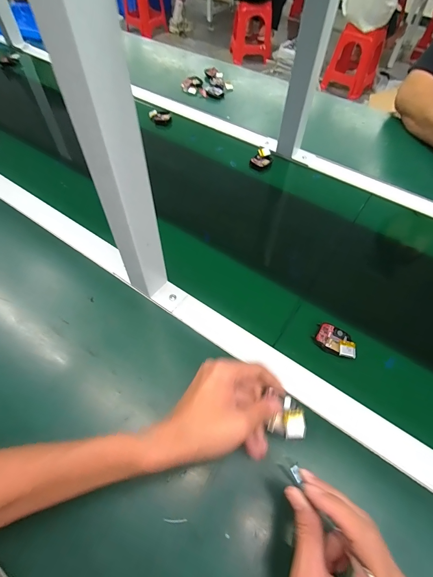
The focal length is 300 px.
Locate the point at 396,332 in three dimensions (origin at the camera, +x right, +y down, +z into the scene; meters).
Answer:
(0.705, 0.174, 1.194)

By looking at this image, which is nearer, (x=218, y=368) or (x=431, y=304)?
(x=218, y=368)

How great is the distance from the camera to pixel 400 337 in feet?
3.90

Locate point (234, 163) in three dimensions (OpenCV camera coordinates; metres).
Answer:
(0.037, -0.260, 0.636)

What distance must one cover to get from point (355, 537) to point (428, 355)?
116.2 cm

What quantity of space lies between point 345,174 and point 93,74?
55.4 centimetres

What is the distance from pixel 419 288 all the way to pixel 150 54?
46.74 inches

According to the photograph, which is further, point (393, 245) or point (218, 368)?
point (393, 245)

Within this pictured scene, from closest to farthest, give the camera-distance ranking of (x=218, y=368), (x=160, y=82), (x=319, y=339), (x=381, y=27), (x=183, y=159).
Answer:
(x=218, y=368)
(x=319, y=339)
(x=183, y=159)
(x=160, y=82)
(x=381, y=27)

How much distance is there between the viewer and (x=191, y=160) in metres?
0.59

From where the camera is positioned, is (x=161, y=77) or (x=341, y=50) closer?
(x=161, y=77)

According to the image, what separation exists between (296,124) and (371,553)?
2.095 feet

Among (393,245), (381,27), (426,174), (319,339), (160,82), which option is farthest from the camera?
(381,27)

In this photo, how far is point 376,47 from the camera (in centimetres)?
213.2

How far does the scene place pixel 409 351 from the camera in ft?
3.86

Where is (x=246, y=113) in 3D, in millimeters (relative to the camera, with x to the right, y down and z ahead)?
(77, -453, 788)

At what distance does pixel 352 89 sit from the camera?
90.20 inches

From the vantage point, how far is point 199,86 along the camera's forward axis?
0.82m

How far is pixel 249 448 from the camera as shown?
0.31 meters

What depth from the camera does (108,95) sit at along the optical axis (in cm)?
23.0

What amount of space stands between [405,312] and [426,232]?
31.9 cm

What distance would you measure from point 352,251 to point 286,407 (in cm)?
95.0

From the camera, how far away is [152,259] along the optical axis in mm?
401
